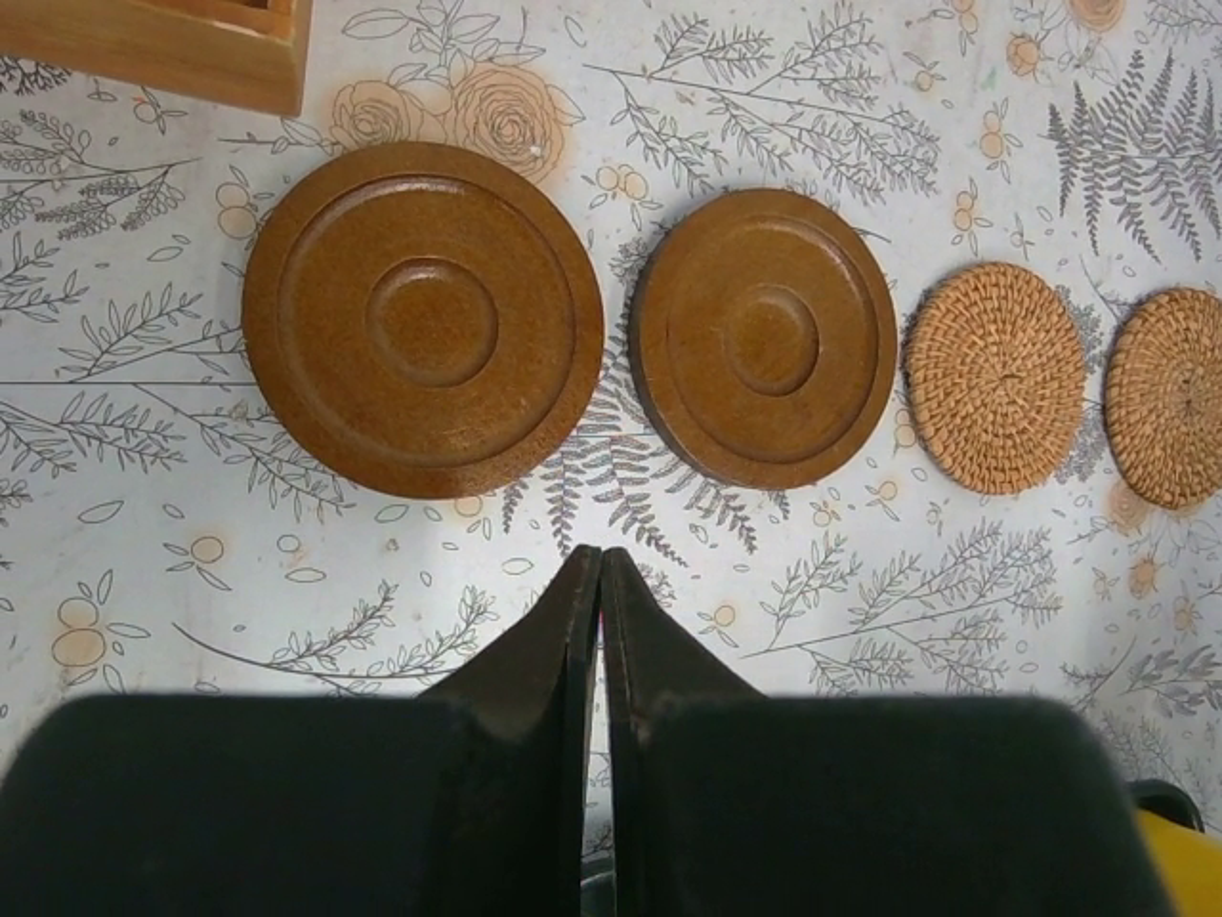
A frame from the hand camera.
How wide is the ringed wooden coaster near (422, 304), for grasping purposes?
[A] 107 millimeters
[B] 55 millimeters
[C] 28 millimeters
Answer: A
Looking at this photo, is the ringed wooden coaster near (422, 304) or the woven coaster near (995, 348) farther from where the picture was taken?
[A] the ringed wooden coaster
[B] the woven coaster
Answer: B
